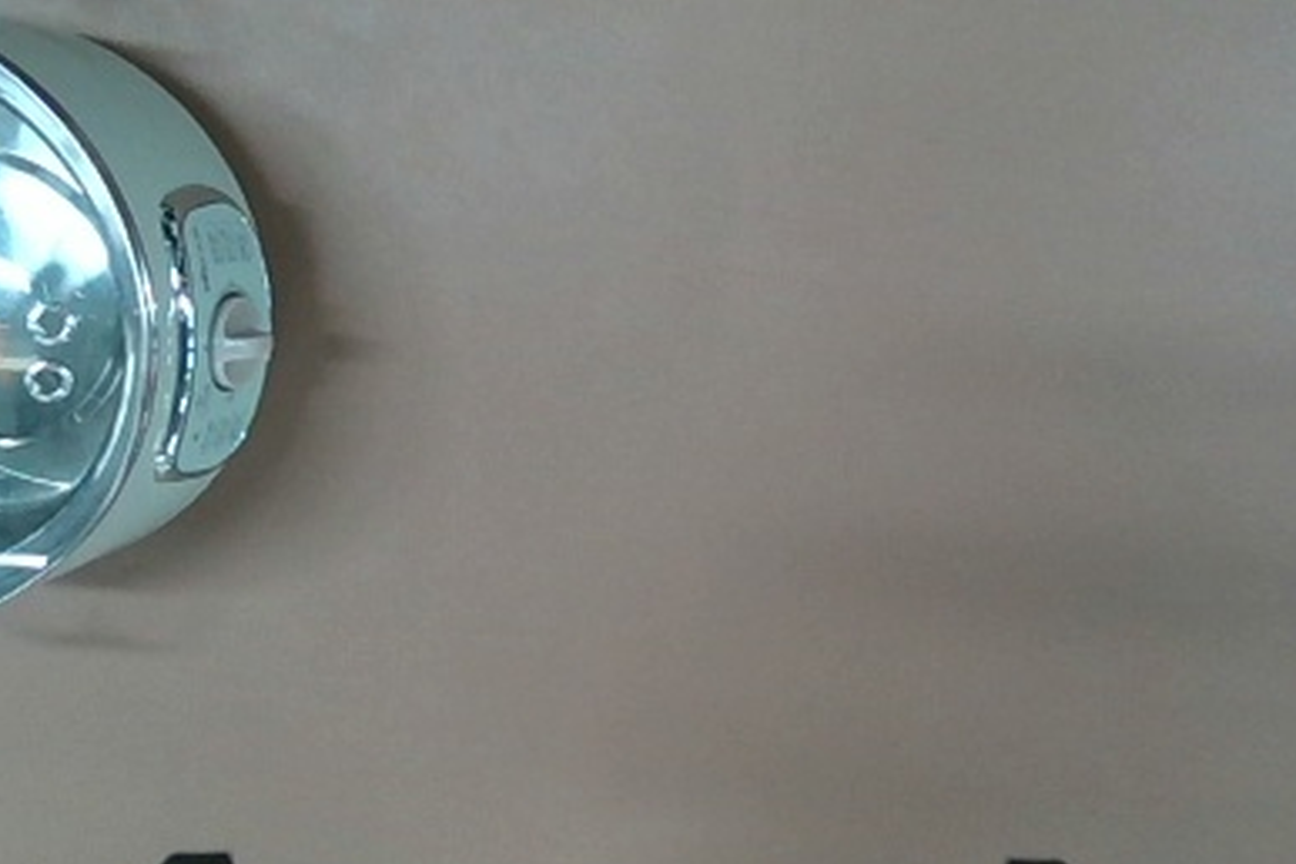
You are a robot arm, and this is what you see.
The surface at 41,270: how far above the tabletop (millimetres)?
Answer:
roughly 72 mm
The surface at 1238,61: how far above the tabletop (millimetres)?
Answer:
roughly 0 mm
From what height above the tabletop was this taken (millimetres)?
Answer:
roughly 613 mm
